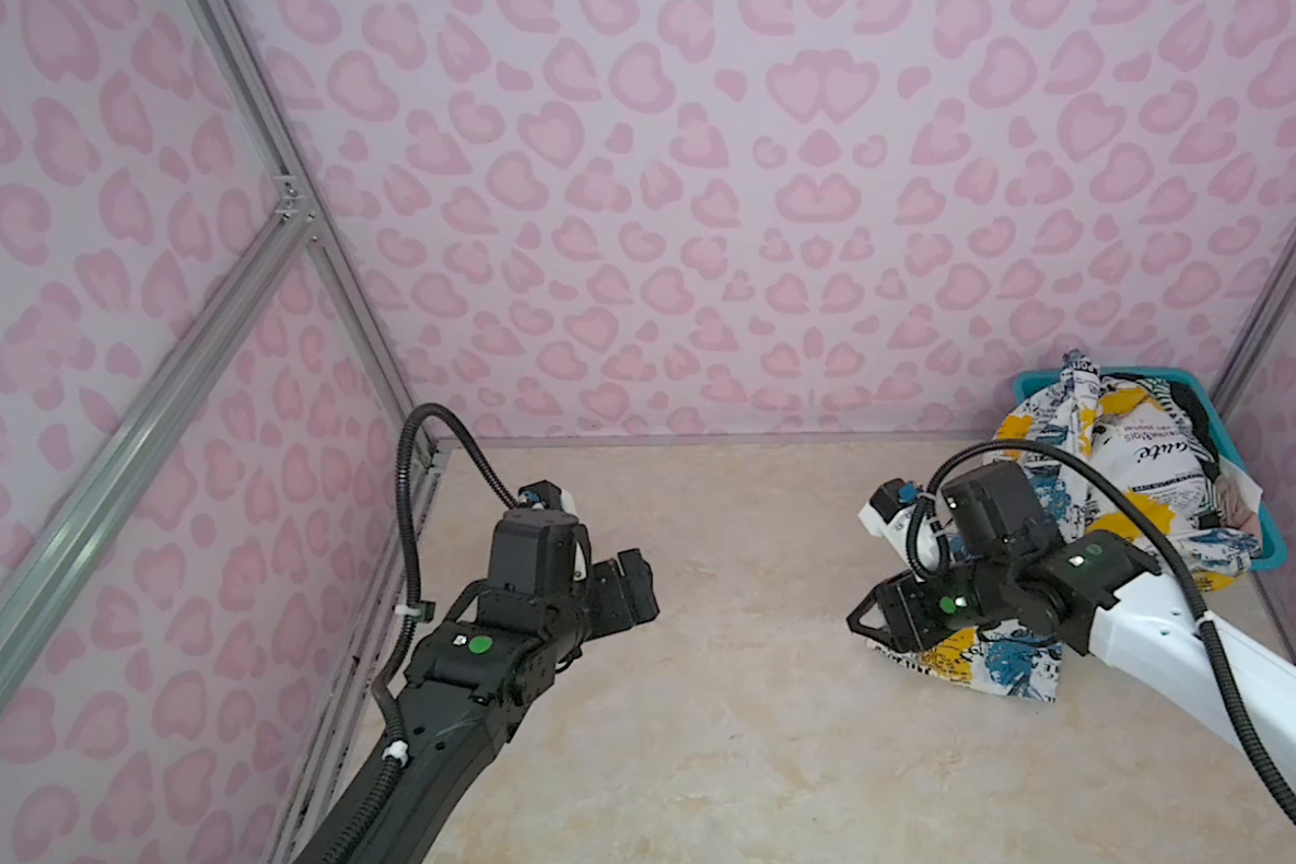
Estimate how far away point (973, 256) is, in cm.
104.2
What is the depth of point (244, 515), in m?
0.882
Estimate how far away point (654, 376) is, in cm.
118.2
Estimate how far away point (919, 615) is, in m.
0.704
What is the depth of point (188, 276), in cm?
79.6
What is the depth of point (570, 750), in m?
0.929
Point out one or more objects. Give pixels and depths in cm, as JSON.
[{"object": "teal plastic laundry basket", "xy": [1025, 386], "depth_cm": 115.6}]
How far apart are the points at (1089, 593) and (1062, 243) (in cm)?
62.4
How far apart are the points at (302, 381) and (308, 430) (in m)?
0.059
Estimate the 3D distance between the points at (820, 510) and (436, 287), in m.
0.589
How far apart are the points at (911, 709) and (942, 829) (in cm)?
14.0
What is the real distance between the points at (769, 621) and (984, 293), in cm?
51.7
